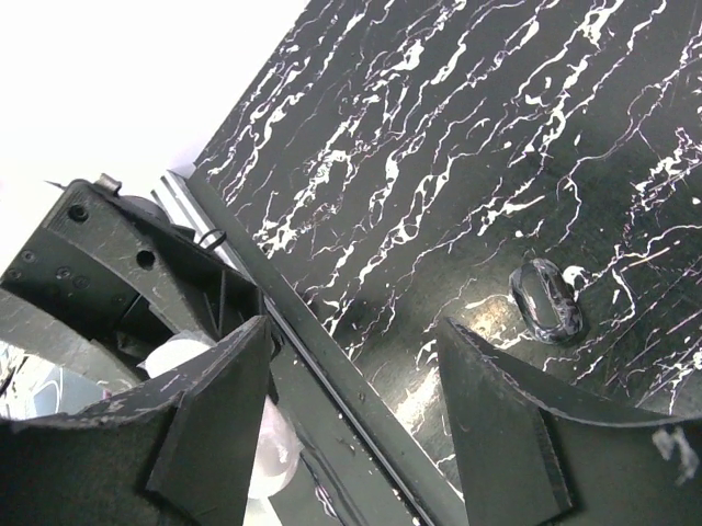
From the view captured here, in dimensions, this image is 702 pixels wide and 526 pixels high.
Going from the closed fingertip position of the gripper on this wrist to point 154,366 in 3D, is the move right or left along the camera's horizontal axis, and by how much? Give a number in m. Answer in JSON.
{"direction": "left", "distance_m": 0.074}

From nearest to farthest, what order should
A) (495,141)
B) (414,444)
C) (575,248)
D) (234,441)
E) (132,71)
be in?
1. (234,441)
2. (575,248)
3. (414,444)
4. (495,141)
5. (132,71)

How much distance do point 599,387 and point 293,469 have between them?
0.257 metres

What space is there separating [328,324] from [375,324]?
5.7 cm

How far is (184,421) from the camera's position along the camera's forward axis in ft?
0.248

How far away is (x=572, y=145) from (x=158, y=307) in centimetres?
35.5

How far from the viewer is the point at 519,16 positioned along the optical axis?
1.418 ft

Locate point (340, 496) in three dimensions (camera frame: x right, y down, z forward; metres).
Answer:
(-0.014, 0.213, 0.397)

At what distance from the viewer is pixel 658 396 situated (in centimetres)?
29.5

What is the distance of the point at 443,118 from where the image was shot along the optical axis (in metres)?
0.448

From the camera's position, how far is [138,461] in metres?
0.060

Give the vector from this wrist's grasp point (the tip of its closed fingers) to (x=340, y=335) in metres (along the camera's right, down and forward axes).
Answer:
(-0.014, 0.051, 0.297)

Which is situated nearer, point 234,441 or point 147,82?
point 234,441

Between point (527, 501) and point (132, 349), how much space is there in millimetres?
181

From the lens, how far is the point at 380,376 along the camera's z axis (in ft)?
1.348

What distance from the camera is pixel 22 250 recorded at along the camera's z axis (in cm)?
18.3

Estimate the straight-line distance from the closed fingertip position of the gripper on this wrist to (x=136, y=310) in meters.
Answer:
0.121

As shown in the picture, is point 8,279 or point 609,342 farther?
point 609,342

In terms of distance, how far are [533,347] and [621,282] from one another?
0.271 feet

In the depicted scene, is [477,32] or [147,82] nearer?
[477,32]

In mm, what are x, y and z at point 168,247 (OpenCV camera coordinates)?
(-89, -10, 203)

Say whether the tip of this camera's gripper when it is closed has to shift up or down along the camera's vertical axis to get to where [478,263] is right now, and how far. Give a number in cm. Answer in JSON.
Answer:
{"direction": "up", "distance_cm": 2.3}

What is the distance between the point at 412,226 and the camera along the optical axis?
435 millimetres

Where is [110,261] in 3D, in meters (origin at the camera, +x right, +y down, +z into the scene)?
(-0.104, -0.003, 0.180)

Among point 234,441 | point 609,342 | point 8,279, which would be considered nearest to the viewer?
point 234,441

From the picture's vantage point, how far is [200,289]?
209mm

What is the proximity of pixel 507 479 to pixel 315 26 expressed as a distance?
652 mm
